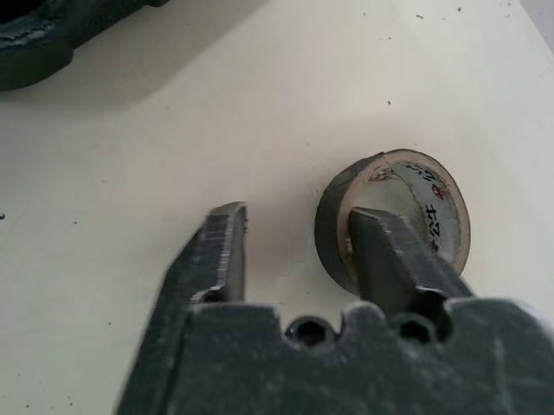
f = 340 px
* **the point at (x=272, y=85) distance from lens:** 11.6 cm
* **the small black tape roll at (x=332, y=216) to the point at (x=167, y=115) dist:** 6.1 cm
* **measured distance the point at (x=115, y=290) to the point at (x=234, y=224):** 3.9 cm
* **distance the point at (x=151, y=137) to the point at (x=471, y=394):** 9.6 cm
* **depth at the point at (x=471, y=394):** 4.9 cm
* **Euclidean the point at (x=272, y=85)–the point at (x=460, y=298):** 8.6 cm
* **the small black tape roll at (x=332, y=216) z-depth:** 11.2 cm
